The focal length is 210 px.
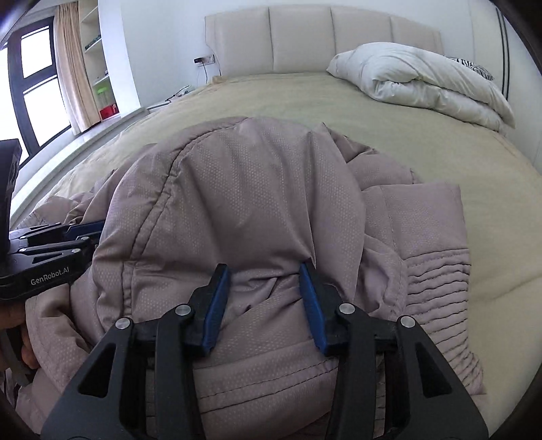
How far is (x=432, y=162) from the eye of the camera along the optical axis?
248 millimetres

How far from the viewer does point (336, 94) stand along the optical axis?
1.983 feet

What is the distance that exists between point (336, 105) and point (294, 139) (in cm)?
47.6

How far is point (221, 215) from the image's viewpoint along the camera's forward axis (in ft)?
0.352

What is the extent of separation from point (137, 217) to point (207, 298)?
0.059 m

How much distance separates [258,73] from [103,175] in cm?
135.6

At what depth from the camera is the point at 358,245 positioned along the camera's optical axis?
4.24 inches

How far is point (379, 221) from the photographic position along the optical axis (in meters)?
0.127

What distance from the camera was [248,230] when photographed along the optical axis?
108 mm

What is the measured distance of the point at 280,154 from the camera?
122 millimetres

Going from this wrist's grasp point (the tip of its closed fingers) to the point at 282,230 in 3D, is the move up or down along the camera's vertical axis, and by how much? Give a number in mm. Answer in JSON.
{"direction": "up", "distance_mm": 31}

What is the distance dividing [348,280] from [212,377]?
0.269 ft

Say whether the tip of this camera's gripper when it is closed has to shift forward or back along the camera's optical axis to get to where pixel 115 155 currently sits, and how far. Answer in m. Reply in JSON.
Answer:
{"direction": "forward", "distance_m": 0.242}

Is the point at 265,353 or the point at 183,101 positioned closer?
the point at 265,353

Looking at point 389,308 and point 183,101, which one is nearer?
point 389,308

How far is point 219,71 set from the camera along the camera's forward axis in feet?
4.413

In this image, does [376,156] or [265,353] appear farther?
[376,156]

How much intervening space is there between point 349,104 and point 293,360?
617 millimetres

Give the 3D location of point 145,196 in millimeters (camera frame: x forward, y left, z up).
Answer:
(102, 68, 13)

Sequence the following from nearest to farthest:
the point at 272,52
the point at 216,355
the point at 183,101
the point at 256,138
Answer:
the point at 216,355 < the point at 256,138 < the point at 183,101 < the point at 272,52

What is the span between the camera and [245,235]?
108 mm

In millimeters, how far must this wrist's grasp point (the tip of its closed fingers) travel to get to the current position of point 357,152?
140

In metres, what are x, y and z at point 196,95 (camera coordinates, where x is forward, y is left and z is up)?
(0.845, 0.346, 0.599)

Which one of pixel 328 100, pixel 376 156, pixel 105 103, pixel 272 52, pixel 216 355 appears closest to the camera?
pixel 216 355

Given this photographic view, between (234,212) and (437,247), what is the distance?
13.4 cm

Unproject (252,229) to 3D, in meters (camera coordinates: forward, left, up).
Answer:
(0.108, 0.008, -0.005)

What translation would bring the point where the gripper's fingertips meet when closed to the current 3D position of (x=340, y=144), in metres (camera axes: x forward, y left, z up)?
(0.052, -0.068, 0.108)
